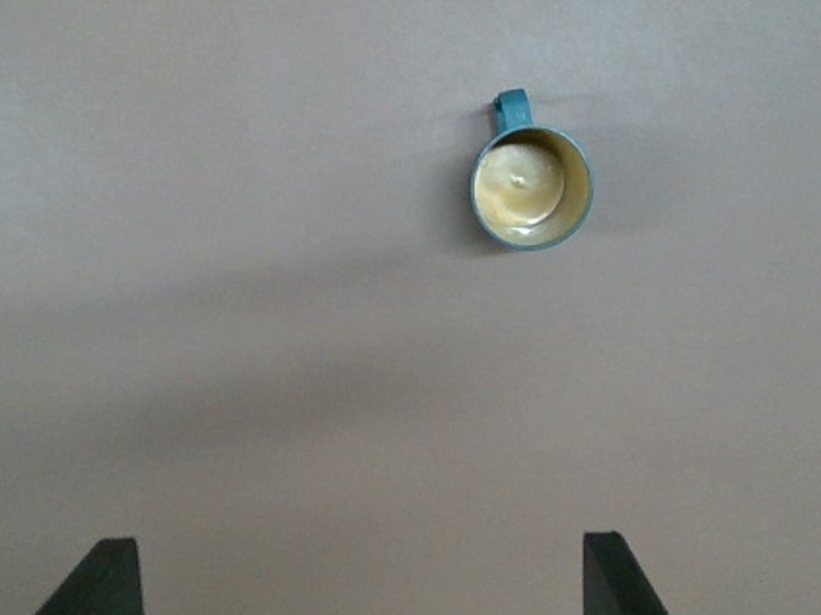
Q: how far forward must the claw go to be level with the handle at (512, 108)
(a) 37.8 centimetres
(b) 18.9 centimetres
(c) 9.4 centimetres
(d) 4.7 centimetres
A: (a) 37.8 centimetres
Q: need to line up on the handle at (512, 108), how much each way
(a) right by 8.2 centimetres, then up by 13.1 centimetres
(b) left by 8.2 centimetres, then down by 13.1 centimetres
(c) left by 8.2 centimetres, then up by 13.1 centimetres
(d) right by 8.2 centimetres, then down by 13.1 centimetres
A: (a) right by 8.2 centimetres, then up by 13.1 centimetres
